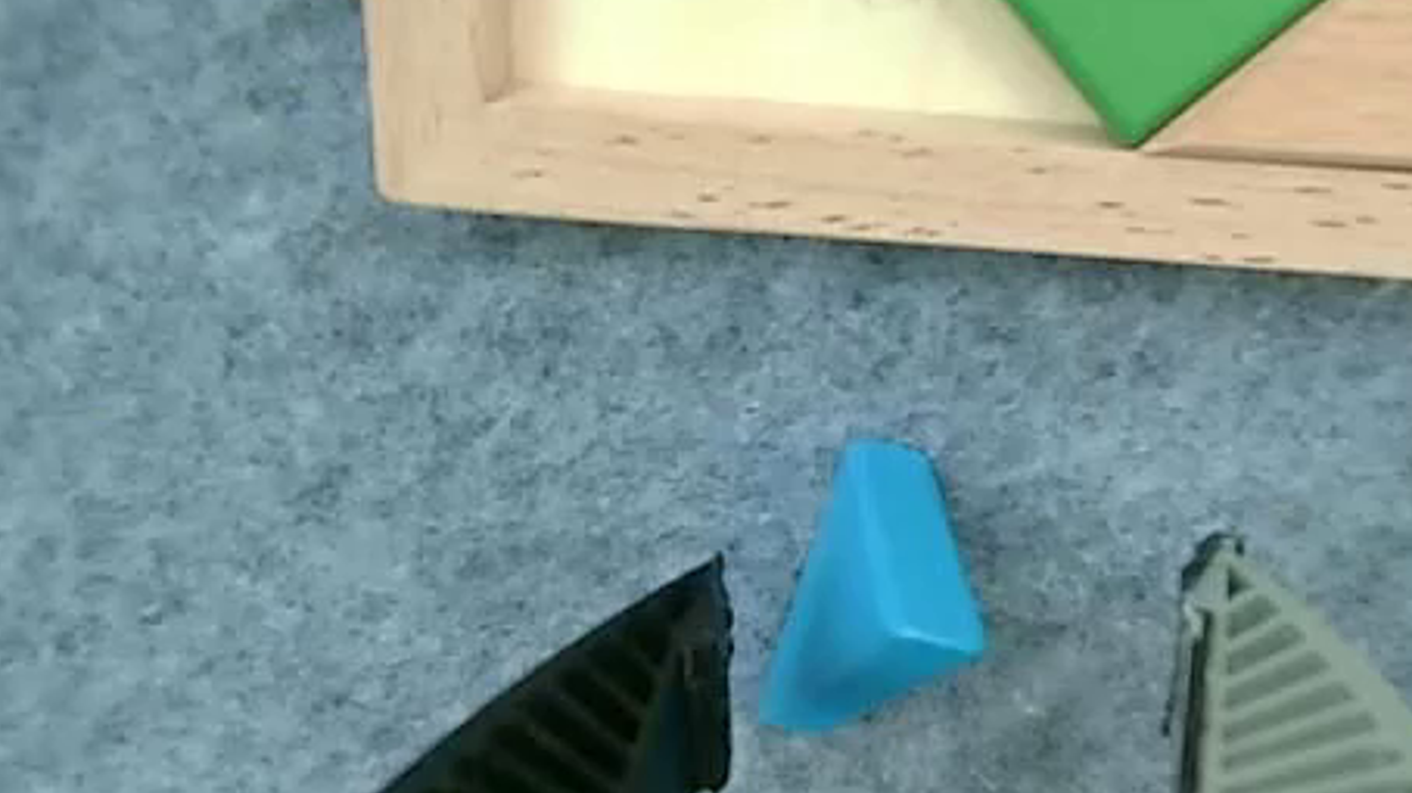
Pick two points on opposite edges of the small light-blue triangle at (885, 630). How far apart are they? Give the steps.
Real size ≈ 2.3 cm
Edges: (857, 716), (935, 480)
Apparent size = √((935 - 857)² + (716 - 480)²) = 249 px
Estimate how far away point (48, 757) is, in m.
0.15
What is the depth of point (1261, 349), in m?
0.13
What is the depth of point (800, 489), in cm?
13.8
